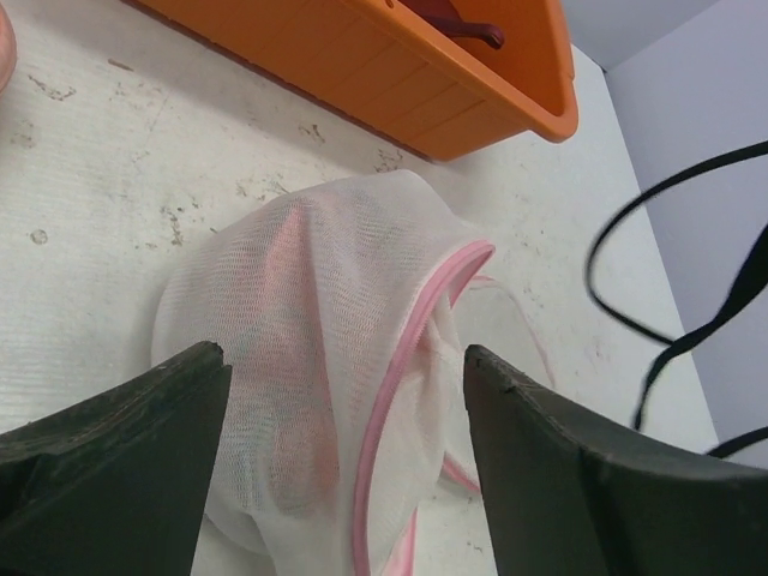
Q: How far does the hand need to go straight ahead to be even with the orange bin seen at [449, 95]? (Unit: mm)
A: Roughly 221mm.
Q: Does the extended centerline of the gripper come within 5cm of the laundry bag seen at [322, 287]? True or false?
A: True
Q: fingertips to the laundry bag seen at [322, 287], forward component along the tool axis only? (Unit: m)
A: Close to 0.04m.
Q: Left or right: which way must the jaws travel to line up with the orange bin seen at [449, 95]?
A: Going by the photo, right.
